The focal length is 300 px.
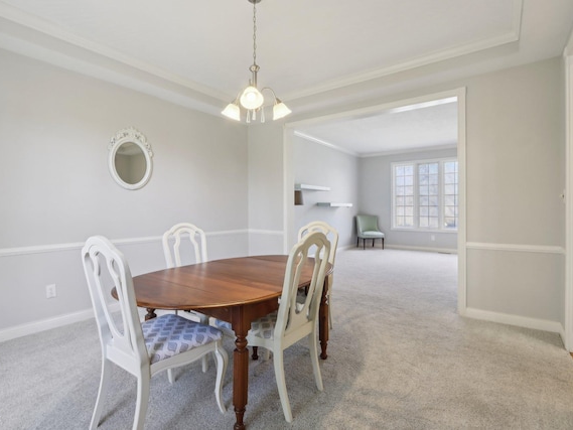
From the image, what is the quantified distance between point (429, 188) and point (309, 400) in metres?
6.97

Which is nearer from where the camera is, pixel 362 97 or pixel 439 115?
pixel 362 97

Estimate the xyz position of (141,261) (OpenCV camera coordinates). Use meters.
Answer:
(-1.65, 0.53, 3.35)

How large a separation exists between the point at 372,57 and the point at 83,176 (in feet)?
9.96

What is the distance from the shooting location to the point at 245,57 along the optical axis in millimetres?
2920

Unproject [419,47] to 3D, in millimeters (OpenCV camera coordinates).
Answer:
(1216, -1535, 2794)

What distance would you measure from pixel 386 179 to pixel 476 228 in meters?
5.23

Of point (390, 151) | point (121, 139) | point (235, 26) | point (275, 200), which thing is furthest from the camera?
point (390, 151)

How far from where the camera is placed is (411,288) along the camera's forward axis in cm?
410

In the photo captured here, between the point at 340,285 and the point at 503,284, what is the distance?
1.88 m

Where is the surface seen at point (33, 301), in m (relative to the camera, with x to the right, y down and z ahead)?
(-2.22, 0.76, 2.55)

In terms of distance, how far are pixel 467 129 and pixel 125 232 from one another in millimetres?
3675

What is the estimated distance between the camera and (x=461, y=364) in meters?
2.14

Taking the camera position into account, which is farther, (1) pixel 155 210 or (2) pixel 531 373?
(1) pixel 155 210

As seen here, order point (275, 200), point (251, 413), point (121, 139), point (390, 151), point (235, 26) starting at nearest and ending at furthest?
point (251, 413) → point (235, 26) → point (121, 139) → point (275, 200) → point (390, 151)

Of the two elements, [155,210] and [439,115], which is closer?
[155,210]

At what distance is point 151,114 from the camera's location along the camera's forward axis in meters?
3.39

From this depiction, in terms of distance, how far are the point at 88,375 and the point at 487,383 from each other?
2557 millimetres

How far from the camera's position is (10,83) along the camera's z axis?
2415mm

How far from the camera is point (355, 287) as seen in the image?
13.6 ft

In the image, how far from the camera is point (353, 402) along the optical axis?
1.70 m

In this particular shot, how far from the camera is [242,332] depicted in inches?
57.0

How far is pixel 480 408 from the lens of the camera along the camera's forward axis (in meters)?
1.68
